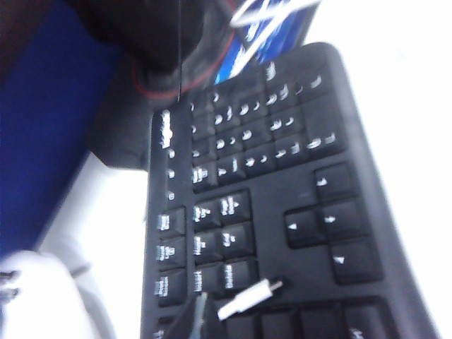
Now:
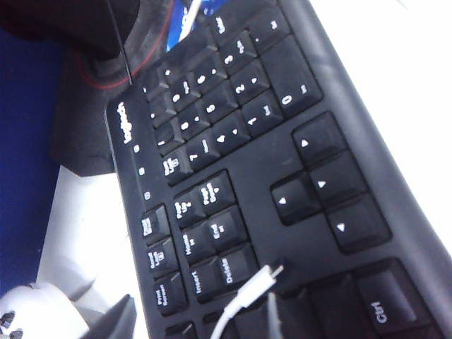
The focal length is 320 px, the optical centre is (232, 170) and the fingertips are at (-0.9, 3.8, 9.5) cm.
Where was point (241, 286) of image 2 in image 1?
[239, 293]
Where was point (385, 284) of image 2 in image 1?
[369, 317]
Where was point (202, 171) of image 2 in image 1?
[226, 186]
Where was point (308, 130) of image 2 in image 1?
[327, 173]
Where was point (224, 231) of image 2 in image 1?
[235, 241]
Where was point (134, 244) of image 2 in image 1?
[149, 236]
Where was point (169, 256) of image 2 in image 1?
[179, 252]
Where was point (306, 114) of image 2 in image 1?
[328, 160]
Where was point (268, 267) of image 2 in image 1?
[267, 281]
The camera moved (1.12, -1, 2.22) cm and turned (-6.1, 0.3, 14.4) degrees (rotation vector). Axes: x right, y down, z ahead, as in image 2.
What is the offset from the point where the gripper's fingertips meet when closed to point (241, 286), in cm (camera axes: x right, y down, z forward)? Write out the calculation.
Same point in image 1: (239, 293)
Lens distortion: small
Corrected for the turn = (239, 293) rotated by (6.1, -0.3, -14.4) degrees = (262, 250)
Disparity in y = 250 - 286 = -36 px
Pixels from centre = 250 - 170 = 80 px
Depth = (focal length * move down - pixels from centre * move ahead) / disparity = (320 * (-1) - 80 * 2.22) / (-36) = (-320 - 177.6) / (-36) = -497.6 / (-36) = 13.8 cm
Right of the camera = (x - centre x) * depth / focal length = (241 - 232) * 13.8 / 320 = 0.4 cm
Down from the camera = (y - centre y) * depth / focal length = (286 - 170) * 13.8 / 320 = 5.0 cm
From the fingertips = (right, down, depth) - fingertips = (0.4, 5.0, 13.8) - (-0.9, 3.8, 9.5) = (1.3, 1.2, 4.3) cm
Between the fingers? no
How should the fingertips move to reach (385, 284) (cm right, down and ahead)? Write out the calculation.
Same point in image 1: (369, 317)
Lens distortion: small
Corrected for the turn = (369, 317) rotated by (6.1, -0.3, -14.4) degrees = (389, 241)
Disparity in y = 241 - 284 = -43 px
Pixels from centre = 241 - 170 = 71 px
Depth = (focal length * move down - pixels from centre * move ahead) / disparity = (320 * (-1) - 71 * 2.22) / (-43) = (-320 - 157.62) / (-43) = -477.62 / (-43) = 11.1 cm
Right of the camera = (x - centre x) * depth / focal length = (385 - 232) * 11.1 / 320 = 5.3 cm
Down from the camera = (y - centre y) * depth / focal length = (284 - 170) * 11.1 / 320 = 4.0 cm
From the fingertips = (right, down, depth) - fingertips = (5.3, 4.0, 11.1) - (-0.9, 3.8, 9.5) = (6.2, 0.2, 1.6) cm
Between the fingers? no
